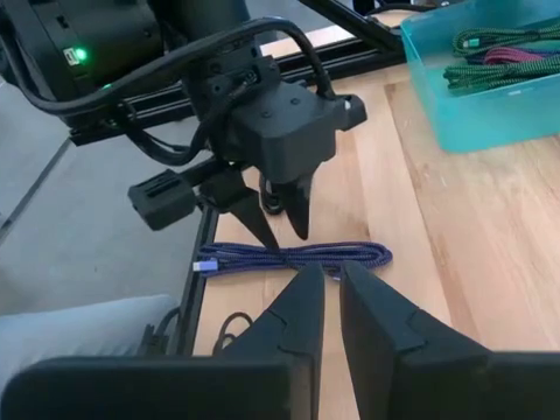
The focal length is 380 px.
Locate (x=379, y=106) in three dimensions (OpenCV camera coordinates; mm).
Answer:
(119, -122, 446)

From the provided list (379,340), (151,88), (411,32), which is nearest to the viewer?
(379,340)

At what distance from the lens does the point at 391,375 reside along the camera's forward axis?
6.6 cm

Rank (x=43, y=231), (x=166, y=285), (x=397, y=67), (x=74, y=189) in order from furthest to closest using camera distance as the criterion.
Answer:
1. (x=74, y=189)
2. (x=43, y=231)
3. (x=166, y=285)
4. (x=397, y=67)

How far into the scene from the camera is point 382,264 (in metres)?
0.296

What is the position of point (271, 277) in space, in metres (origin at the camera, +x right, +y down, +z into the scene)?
(-0.007, 0.057, 0.326)

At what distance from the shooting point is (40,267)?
67.73 inches

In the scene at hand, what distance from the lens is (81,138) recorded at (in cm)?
57.4

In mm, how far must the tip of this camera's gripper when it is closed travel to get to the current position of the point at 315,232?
237

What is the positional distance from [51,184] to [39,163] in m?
0.356

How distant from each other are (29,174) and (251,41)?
2644mm

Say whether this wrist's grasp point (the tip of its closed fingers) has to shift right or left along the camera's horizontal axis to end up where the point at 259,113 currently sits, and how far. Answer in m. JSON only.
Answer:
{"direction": "left", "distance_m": 0.027}

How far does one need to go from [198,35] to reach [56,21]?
0.072 meters

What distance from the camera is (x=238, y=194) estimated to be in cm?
26.2

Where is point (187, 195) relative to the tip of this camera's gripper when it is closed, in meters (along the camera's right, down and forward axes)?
(-0.072, -0.028, 0.126)

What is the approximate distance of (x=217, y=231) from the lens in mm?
386

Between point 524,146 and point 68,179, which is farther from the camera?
point 68,179

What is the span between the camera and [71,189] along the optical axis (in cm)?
211.2

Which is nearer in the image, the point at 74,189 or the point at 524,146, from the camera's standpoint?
the point at 524,146

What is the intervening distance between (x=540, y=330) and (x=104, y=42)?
0.301m

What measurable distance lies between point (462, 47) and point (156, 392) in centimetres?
50.7

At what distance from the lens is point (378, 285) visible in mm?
86

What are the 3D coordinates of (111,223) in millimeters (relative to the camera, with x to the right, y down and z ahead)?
(-775, 63, 1784)

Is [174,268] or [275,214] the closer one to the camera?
[275,214]

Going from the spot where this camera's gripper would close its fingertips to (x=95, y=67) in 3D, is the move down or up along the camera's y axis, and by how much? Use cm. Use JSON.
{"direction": "up", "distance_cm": 9.0}

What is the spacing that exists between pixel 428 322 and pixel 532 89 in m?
0.318

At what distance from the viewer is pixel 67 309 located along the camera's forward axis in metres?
0.676
